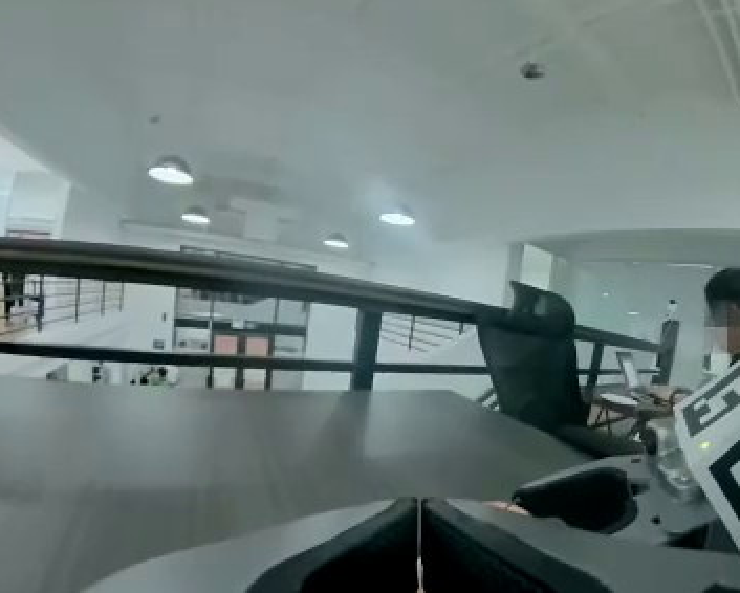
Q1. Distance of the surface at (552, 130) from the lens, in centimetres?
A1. around 349.3 cm

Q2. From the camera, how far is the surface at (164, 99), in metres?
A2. around 3.639 m

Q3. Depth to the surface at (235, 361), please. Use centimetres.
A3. around 74.6 cm

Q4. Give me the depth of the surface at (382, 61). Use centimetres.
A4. around 317.2 cm

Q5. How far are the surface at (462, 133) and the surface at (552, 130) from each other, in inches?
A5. around 49.1 in

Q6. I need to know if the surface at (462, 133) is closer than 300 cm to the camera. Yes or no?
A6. no

